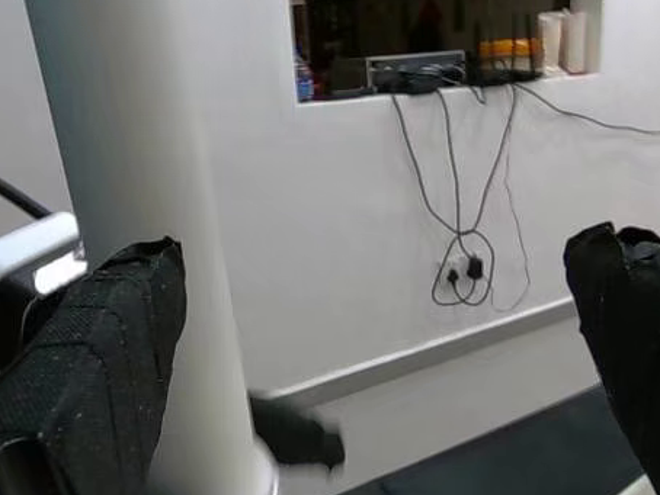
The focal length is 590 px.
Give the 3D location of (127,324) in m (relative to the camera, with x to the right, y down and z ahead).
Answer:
(-0.027, 0.010, 0.078)

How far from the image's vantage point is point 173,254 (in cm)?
10.1

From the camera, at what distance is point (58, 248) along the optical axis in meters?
0.209

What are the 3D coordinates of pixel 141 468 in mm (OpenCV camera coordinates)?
(-26, 30, 82)

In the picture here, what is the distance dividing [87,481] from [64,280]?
0.149 metres

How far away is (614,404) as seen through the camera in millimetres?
91

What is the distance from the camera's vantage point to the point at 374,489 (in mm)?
382

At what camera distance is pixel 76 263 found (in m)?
0.209

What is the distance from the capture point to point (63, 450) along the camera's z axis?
6.2 centimetres

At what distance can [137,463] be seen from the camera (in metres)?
0.080

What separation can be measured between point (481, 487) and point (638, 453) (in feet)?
1.056

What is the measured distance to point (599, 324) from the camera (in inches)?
3.62

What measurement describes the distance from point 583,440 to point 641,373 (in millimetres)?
380

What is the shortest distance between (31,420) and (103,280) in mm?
27

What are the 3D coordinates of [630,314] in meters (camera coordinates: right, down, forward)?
(0.042, 0.009, 0.084)

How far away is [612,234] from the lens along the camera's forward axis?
9.2 cm
